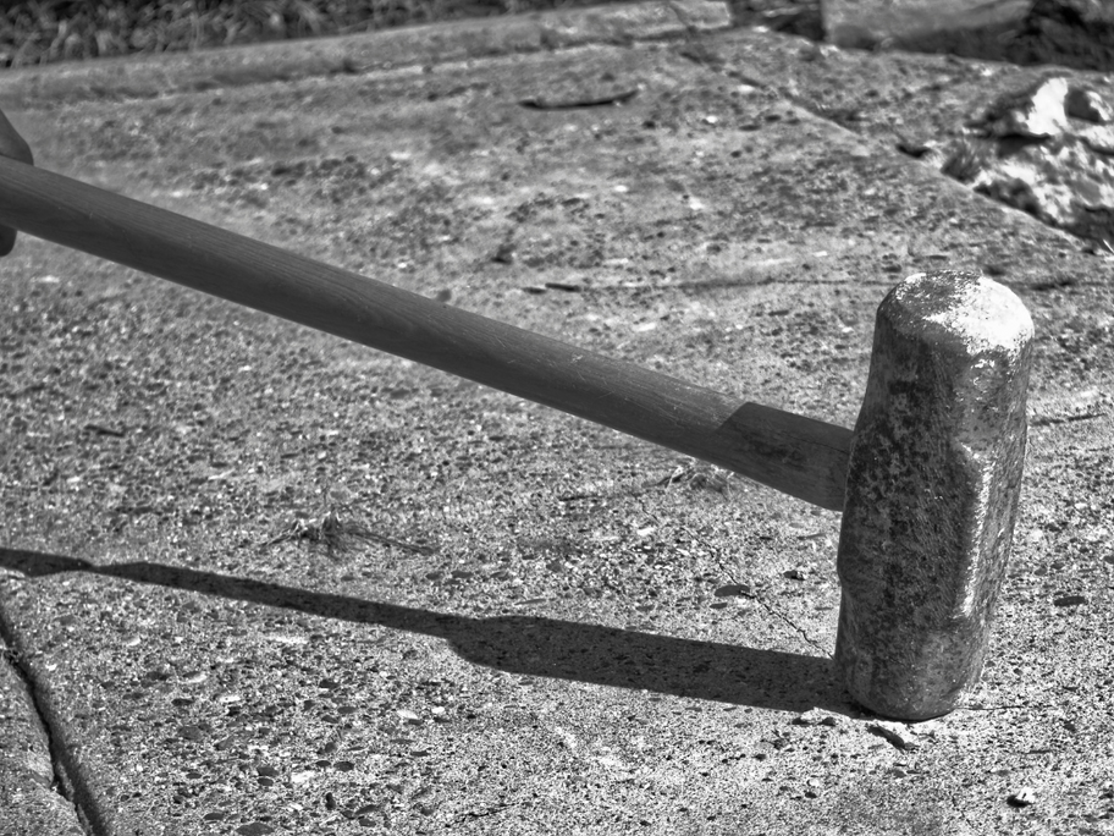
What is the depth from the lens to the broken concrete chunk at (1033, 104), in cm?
466.0
